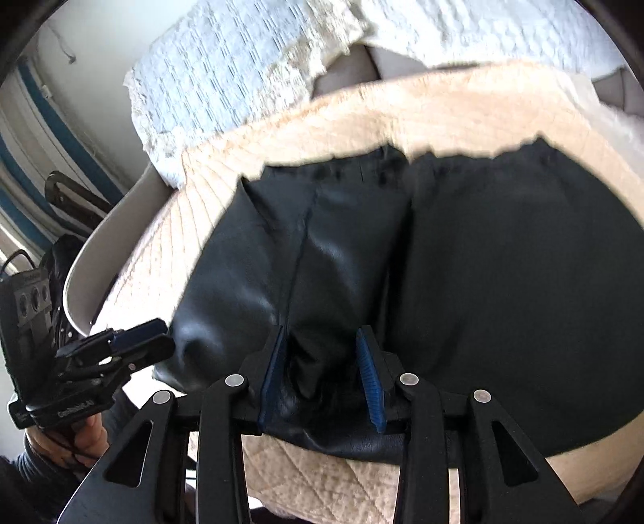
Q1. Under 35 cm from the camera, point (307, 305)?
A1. Yes.

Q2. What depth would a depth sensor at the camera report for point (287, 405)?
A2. About 12.6 cm.

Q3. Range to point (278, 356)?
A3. About 9.8 cm.

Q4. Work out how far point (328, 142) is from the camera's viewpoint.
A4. About 37.1 cm.

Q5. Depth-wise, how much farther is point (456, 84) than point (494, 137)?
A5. About 8.6 cm.

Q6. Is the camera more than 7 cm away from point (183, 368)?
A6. Yes.

